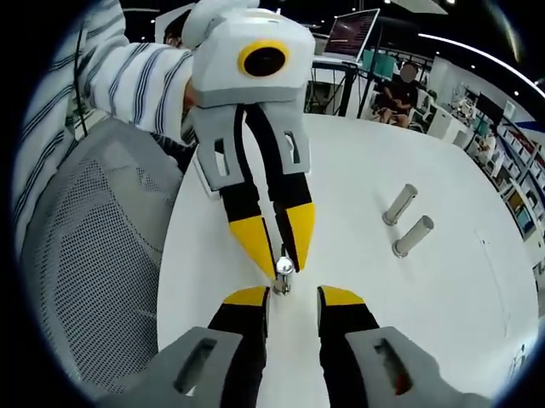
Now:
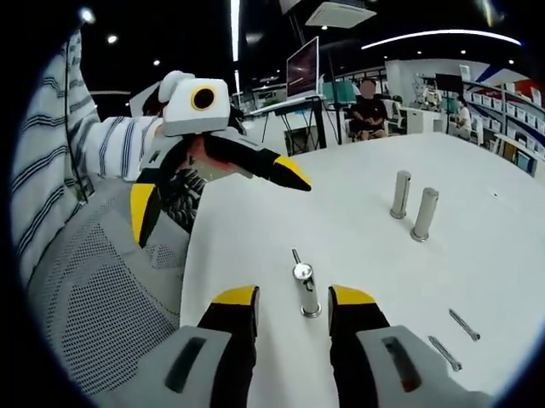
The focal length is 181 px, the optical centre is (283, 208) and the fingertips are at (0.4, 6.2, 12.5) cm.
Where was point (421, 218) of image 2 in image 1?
[409, 237]
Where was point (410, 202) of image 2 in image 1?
[404, 215]
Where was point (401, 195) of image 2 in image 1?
[400, 205]
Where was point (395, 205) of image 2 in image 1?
[390, 210]
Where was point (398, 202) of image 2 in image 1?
[395, 210]
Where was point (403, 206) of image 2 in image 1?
[397, 215]
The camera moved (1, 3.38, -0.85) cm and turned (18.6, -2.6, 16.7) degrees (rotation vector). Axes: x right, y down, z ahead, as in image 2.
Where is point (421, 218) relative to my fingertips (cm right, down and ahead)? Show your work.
In image 1: (409, 237)
Lens distortion: significant, but it mostly cancels in the depth
Without the rotation = (409, 237) rotated by (-18.6, 2.6, -16.7) degrees = (445, 259)
Shift in y = 259 - 218 = 41 px
Pixels from centre = 259 - 208 = 51 px
Depth = (focal length * move down - pixels from centre * move ahead) / shift = (181 * 3.38 - 51 * (-0.85)) / 41 = (611.78 - (-43.35)) / 41 = 655.13 / 41 = 16.0 cm
Right of the camera ≈ 15.6 cm
Down from the camera ≈ 1.1 cm
From the fingertips = (right, down, depth) - fingertips = (15.6, 1.1, 16.0) - (0.4, 6.2, 12.5) = (15.2, -5.1, 3.5) cm
Is that point where the fingertips would close? no
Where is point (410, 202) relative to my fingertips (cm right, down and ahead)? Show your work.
In image 1: (404, 215)
Lens distortion: too large to triangulate
Depth ≈ 23.8 cm
Right of the camera ≈ 20.2 cm
Down from the camera ≈ -0.9 cm
From the fingertips = (right, down, depth) - fingertips = (20.2, -0.9, 23.8) - (0.4, 6.2, 12.5) = (19.8, -7.1, 11.3) cm
Is that point where the fingertips would close? no
